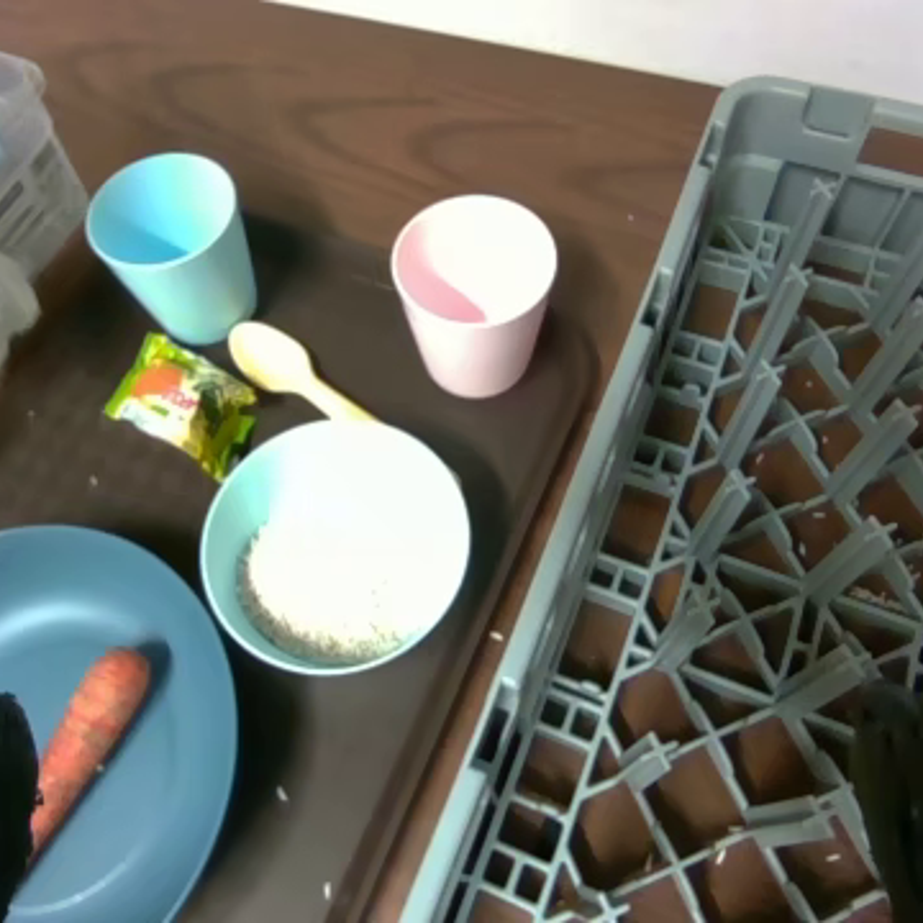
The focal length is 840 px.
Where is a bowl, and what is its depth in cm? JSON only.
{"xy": [344, 483], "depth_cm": 40.9}
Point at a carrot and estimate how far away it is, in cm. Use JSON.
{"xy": [111, 690], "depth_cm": 36.7}
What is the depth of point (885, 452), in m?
0.35
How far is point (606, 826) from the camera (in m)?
0.35
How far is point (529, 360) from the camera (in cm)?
43.2
